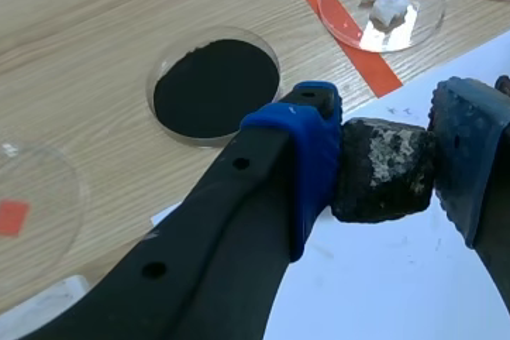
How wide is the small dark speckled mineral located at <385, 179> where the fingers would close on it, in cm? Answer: About 2.2 centimetres
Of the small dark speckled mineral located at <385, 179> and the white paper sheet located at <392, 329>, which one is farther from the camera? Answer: The white paper sheet
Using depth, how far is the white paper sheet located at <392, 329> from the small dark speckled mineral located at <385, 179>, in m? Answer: About 0.187 metres
